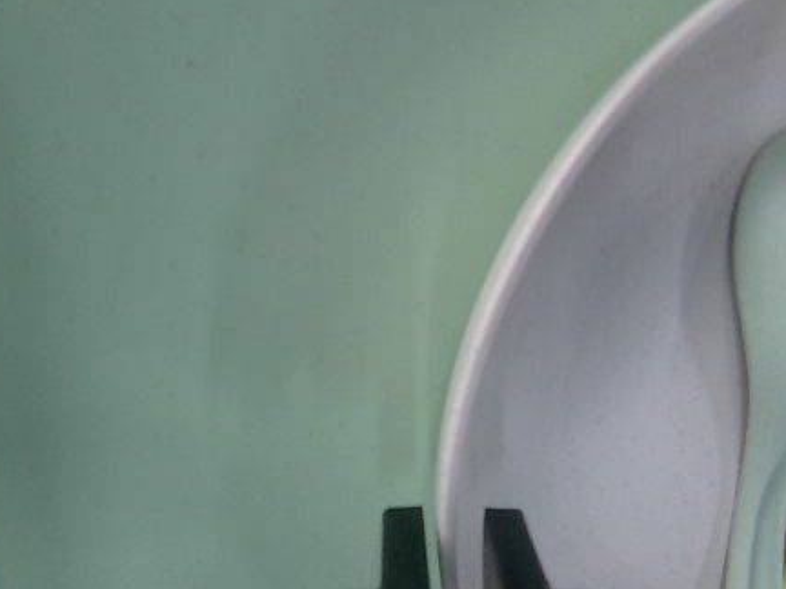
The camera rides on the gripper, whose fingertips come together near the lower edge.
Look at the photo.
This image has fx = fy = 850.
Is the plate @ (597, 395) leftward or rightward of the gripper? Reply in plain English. To center on the plate @ (597, 395), the arm must translate right.
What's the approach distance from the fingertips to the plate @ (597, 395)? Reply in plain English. Projected onto the approach axis, the distance from the fingertips to the plate @ (597, 395) comes to 34 millimetres.
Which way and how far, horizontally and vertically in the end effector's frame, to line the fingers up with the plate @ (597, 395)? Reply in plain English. The in-plane displacement from the gripper axis to the plate @ (597, 395) amounts to 32 millimetres right and 24 millimetres up.
